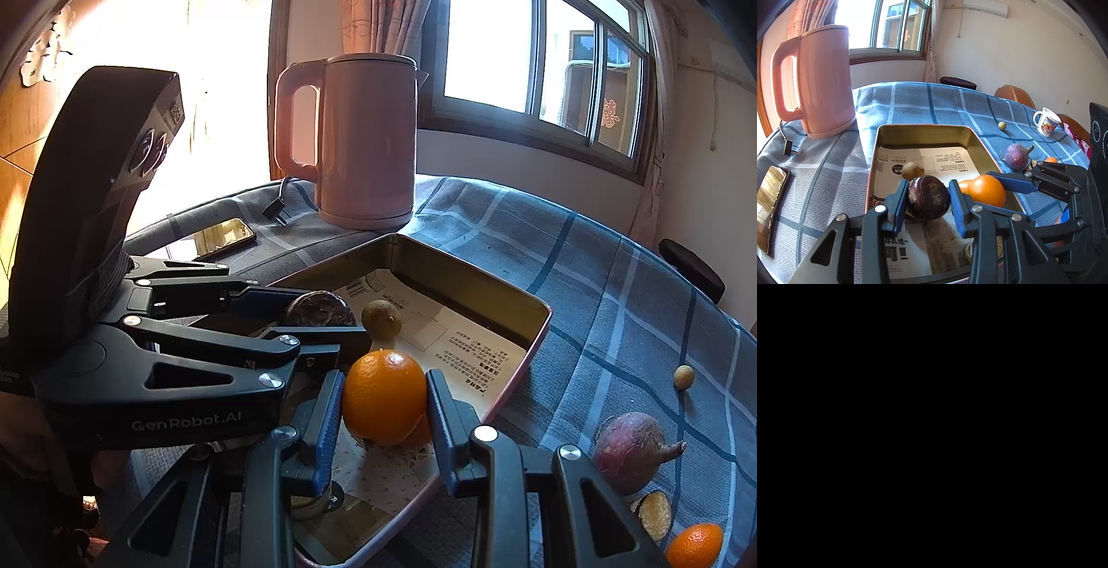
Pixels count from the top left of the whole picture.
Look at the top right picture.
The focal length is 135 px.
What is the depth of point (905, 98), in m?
0.340
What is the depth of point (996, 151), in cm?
25.5
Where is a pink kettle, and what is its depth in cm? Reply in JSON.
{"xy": [823, 83], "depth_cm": 16.8}
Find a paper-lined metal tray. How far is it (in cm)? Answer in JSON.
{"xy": [924, 129], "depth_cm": 20.9}
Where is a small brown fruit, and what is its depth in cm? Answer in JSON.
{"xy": [912, 170], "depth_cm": 15.9}
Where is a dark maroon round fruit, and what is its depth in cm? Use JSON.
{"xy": [930, 203], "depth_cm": 9.5}
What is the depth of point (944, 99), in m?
0.372
